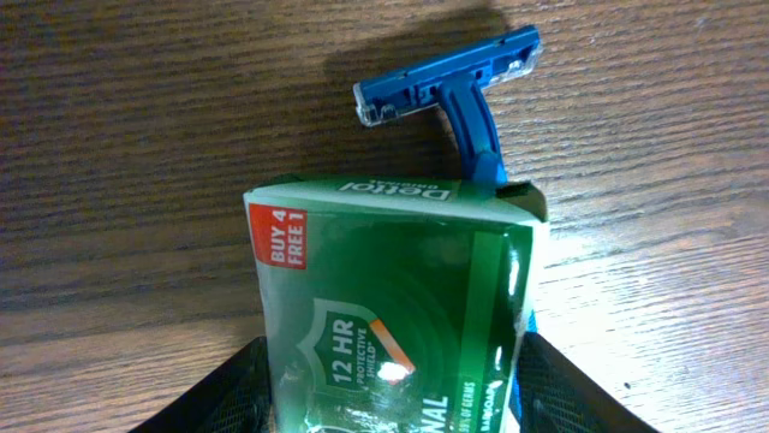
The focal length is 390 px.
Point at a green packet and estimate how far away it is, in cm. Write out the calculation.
Position in the image: (399, 265)
Endpoints: (263, 304), (527, 302)
Span in the image = √((527 − 263)² + (304 − 302)²) = 264 px
True span ≈ 5.0 cm
Depth = focal length × true span ÷ span in the image = 390 × 5.0 ÷ 264 = 7.4 cm
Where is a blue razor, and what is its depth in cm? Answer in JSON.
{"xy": [445, 82], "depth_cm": 8.8}
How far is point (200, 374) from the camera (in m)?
0.110
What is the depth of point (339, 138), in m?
0.098
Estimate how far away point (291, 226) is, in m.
0.070
